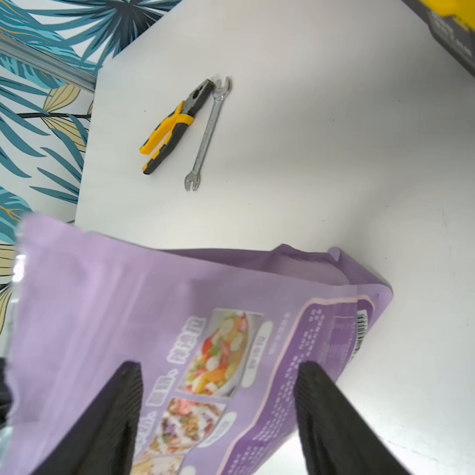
Counting only the direction the gripper points, the steel wrench located at <209, 131> is ahead of the jaw tips by 13 inches.
The left-right offset of the yellow-handled pliers located at <175, 125> with respect to the end effector is 3 inches to the left.
In the gripper's forward direction, the gap from the tips to the yellow-handled pliers located at <175, 125> measures 15 inches.
